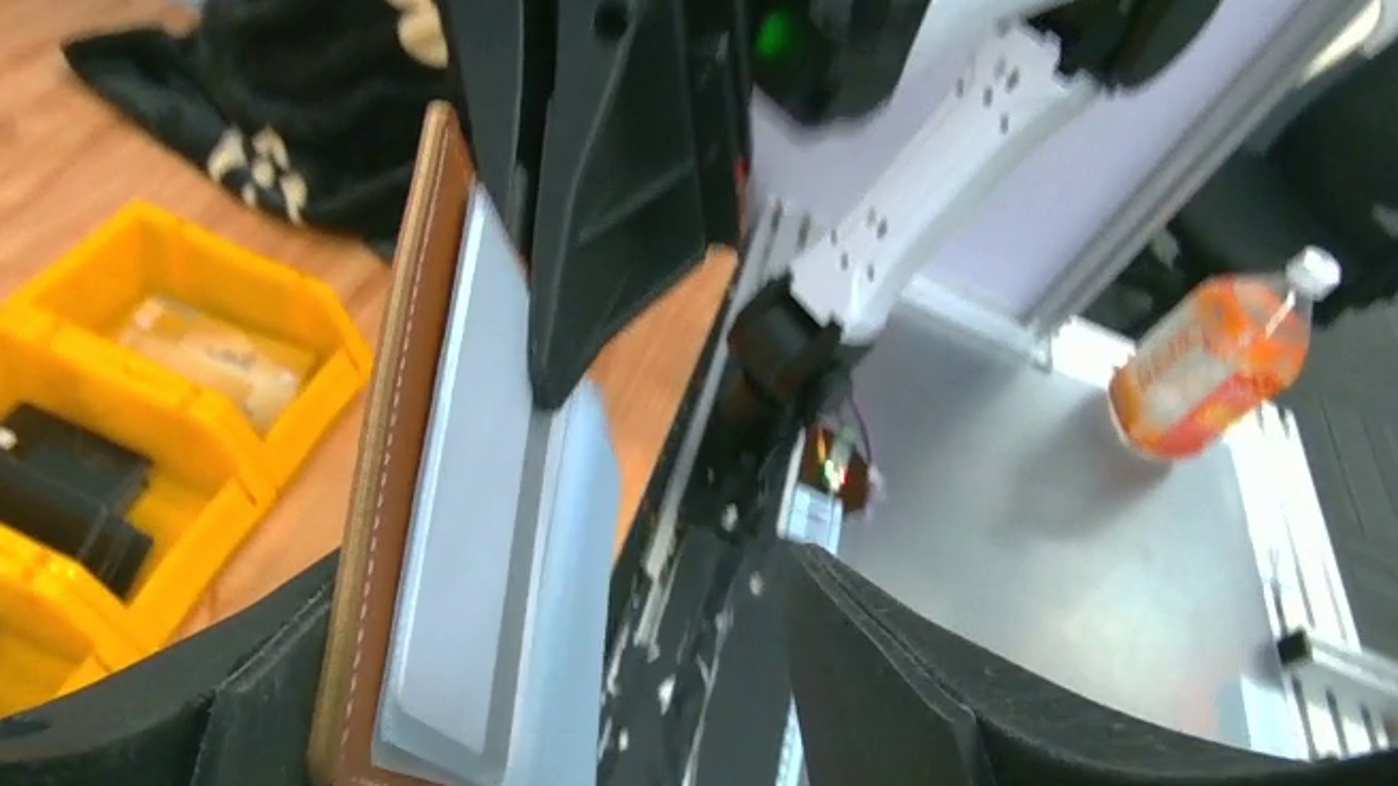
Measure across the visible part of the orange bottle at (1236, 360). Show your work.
Physical size ~ 10.3 cm
Edge pixels: (1190, 297), (1266, 400)
Apparent size = sqrt((1266 - 1190)**2 + (400 - 297)**2) = 128 px
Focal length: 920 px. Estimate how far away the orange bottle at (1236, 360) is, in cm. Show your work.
Distance = focal length * physical size / apparent size = 920 * 10.3 / 128 = 74.0 cm
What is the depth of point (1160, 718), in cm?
67.1
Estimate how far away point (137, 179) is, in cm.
72.3
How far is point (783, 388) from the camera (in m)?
0.612
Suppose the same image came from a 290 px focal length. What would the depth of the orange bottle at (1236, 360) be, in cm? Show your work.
Distance = focal length * physical size / apparent size = 290 * 10.3 / 128 = 23.3 cm
